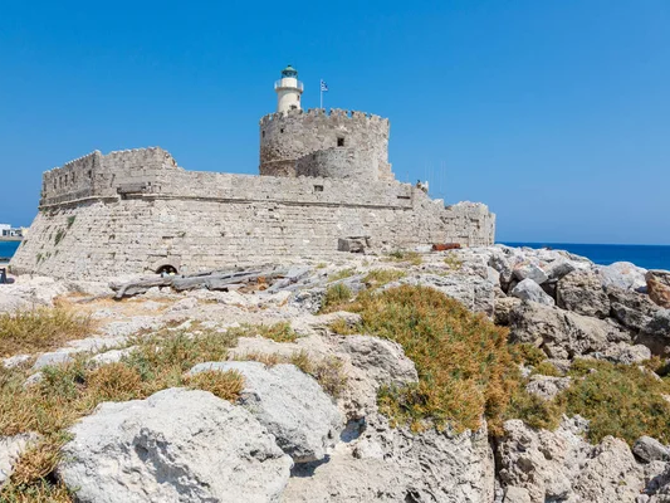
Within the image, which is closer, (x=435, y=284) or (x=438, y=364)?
(x=438, y=364)

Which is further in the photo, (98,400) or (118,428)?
(98,400)

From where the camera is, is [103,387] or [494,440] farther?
[494,440]

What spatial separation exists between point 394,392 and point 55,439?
10.0 feet

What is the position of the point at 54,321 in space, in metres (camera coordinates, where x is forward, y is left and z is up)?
(5.84, 3.34, -0.83)

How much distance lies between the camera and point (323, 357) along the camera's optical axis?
4827 mm

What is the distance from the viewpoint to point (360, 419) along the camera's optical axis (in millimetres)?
4613

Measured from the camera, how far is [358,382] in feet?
15.7

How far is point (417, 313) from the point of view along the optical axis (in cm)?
665

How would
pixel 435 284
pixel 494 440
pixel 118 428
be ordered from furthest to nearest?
pixel 435 284 > pixel 494 440 > pixel 118 428

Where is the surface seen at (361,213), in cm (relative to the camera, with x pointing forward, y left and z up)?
(1997, -105, 154)

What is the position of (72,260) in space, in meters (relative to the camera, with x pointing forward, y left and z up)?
(16.88, 9.03, -0.32)

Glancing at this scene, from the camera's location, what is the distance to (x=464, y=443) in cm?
488

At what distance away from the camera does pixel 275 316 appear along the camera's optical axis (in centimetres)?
764

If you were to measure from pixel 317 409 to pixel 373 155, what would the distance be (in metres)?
19.6

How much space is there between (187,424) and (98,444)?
50cm

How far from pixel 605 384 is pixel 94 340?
8.16 meters

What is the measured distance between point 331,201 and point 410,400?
14890mm

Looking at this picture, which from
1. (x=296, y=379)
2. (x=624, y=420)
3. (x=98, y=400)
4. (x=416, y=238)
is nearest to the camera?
(x=98, y=400)

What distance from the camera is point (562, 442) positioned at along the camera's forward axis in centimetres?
676

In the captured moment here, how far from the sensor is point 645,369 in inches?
401

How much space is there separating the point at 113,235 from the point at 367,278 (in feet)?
33.4

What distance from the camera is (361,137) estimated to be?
2452cm
